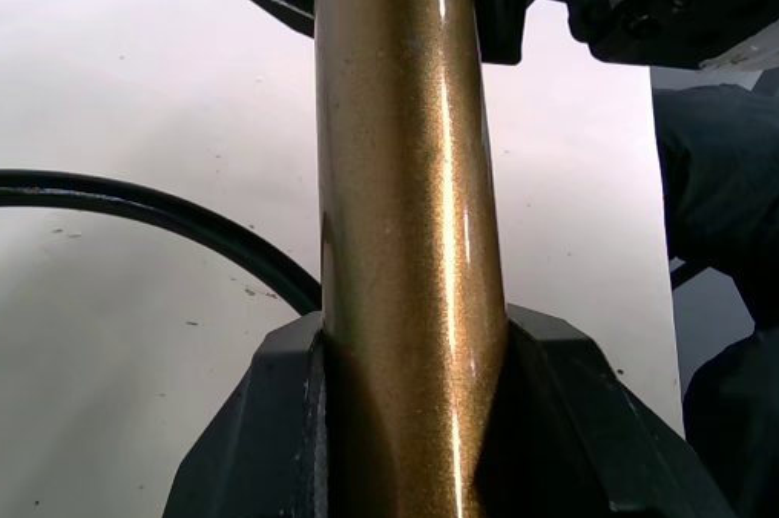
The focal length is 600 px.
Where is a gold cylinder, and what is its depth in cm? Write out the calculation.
Pixel: (414, 299)
Edges: (322, 269), (498, 264)
Apparent size = √((498 - 322)² + (269 - 264)²) = 176 px
True size ≈ 2.3 cm
Distance from the camera = focal length × true size / apparent size = 600 × 2.3 / 176 = 7.8 cm
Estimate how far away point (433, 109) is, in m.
0.081
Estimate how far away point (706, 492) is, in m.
0.057
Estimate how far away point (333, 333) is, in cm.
7.8
